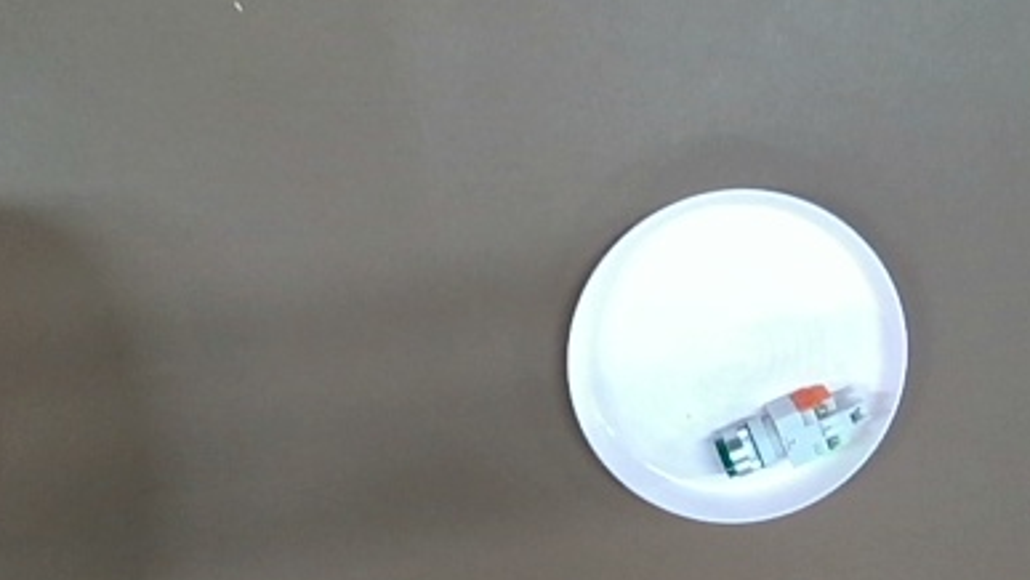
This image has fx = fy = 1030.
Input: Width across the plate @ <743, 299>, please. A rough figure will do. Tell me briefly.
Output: Something like 7 inches.
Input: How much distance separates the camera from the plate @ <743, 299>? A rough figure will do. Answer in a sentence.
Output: The depth is 22 inches.
